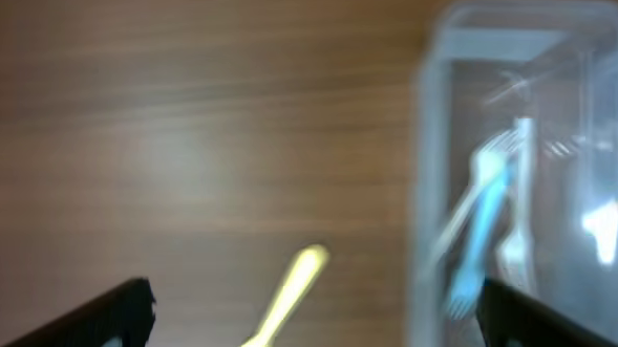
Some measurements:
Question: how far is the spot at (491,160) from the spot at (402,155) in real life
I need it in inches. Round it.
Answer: About 3 inches.

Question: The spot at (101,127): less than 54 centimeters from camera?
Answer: Yep.

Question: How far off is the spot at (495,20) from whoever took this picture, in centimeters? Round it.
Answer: About 25 centimeters.

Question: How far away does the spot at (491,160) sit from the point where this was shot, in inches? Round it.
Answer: About 13 inches.

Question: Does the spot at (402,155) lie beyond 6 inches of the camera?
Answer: Yep.

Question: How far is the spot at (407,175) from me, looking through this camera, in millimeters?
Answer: About 330 millimeters.

